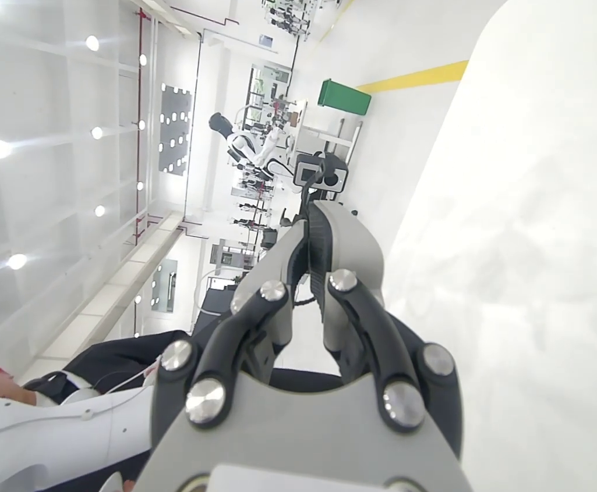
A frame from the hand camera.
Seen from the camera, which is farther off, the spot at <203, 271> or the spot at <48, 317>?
The spot at <203, 271>.
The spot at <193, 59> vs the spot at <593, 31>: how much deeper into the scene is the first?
Around 5.90 m.
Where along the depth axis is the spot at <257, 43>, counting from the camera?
Around 5.95 m.
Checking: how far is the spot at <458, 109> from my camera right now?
Around 0.38 m.
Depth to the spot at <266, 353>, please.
Around 0.09 m.
